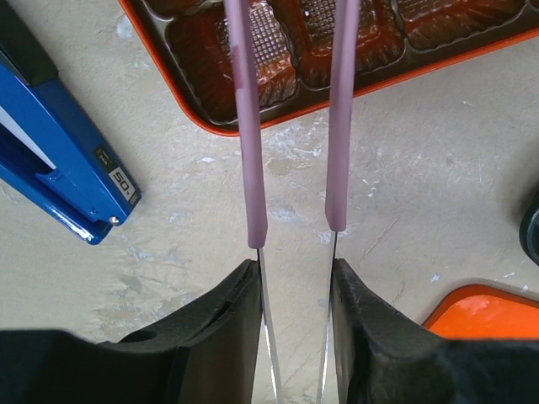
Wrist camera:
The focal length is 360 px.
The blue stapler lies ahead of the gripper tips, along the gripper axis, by 7.1 cm.
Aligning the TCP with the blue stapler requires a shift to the left.
